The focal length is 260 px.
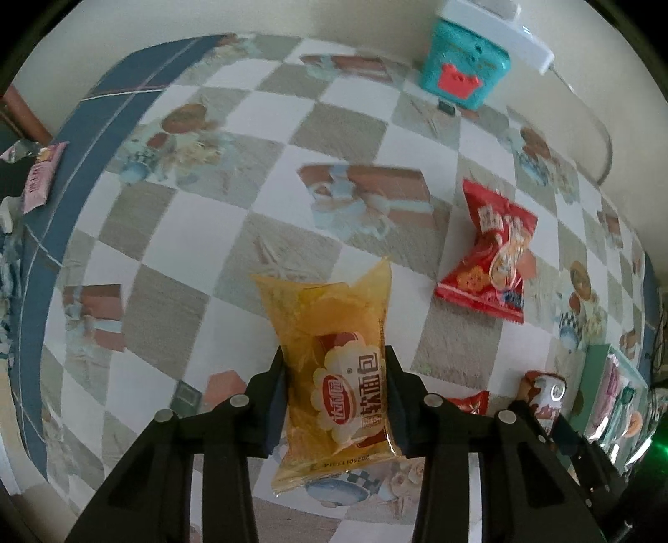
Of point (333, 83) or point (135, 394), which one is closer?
point (135, 394)

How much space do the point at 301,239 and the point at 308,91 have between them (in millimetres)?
152

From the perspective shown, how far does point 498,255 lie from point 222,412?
15.2 centimetres

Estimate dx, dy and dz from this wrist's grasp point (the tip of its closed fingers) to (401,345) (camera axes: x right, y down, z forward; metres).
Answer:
(0.042, 0.001, 0.021)

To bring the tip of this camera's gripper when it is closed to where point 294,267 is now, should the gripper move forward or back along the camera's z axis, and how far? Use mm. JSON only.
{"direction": "forward", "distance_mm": 25}

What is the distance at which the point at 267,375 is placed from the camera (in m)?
0.092

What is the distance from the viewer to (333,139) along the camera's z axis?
0.573 ft

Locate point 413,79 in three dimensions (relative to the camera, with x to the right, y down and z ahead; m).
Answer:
(0.088, -0.228, 0.202)

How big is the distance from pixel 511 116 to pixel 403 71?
0.147m

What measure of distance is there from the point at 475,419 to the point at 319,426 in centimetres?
5.9

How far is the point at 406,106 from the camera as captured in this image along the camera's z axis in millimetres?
190

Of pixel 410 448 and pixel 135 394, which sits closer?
pixel 410 448

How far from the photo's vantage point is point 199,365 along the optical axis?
139 mm

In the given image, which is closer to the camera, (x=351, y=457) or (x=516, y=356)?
(x=351, y=457)

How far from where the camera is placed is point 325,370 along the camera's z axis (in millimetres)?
92

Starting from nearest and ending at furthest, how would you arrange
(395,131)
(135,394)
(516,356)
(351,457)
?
1. (351,457)
2. (135,394)
3. (516,356)
4. (395,131)

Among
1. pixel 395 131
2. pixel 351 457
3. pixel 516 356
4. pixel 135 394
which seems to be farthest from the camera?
pixel 395 131

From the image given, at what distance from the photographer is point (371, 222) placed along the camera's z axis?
164mm

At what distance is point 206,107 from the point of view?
0.573ft

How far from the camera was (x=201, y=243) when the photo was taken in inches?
6.01

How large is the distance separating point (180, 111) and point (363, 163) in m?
0.188

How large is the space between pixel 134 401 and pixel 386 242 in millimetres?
211

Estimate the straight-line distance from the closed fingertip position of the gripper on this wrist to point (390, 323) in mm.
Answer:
44

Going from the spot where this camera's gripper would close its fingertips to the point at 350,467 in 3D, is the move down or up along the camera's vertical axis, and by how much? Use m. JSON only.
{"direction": "down", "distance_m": 0.041}

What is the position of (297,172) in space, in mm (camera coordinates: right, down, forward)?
(-25, -81, 167)

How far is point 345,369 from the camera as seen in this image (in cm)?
9.1

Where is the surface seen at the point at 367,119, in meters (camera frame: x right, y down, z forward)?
(0.029, -0.141, 0.182)
